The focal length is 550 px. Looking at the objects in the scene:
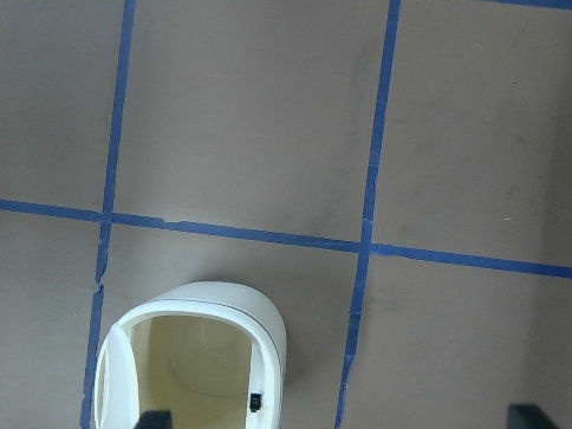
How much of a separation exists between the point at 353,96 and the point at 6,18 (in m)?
0.333

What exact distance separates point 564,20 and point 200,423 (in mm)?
482

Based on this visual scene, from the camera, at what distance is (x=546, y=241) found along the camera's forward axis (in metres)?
0.488

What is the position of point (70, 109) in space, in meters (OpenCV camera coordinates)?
(-0.202, -0.098, 0.517)

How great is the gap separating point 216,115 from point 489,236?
0.274m

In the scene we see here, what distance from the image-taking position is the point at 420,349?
0.503m

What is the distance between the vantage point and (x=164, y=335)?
20.22 inches

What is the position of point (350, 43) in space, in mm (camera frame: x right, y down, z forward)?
(58, -155, 494)

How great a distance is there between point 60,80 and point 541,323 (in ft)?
1.633

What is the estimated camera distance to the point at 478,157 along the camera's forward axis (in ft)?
1.607

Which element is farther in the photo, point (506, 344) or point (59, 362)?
point (59, 362)

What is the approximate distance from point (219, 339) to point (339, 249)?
0.140m

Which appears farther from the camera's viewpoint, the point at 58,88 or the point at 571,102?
the point at 58,88

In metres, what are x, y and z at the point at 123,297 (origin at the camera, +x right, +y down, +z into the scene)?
(-0.154, 0.079, 0.523)

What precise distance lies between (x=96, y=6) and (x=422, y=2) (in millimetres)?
299

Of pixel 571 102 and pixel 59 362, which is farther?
pixel 59 362

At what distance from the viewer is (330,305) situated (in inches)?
19.97

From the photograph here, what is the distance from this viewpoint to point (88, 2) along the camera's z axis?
0.511 meters

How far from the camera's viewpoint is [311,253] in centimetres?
50.6

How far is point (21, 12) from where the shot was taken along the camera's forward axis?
20.30 inches

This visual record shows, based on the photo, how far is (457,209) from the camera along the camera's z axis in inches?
19.43
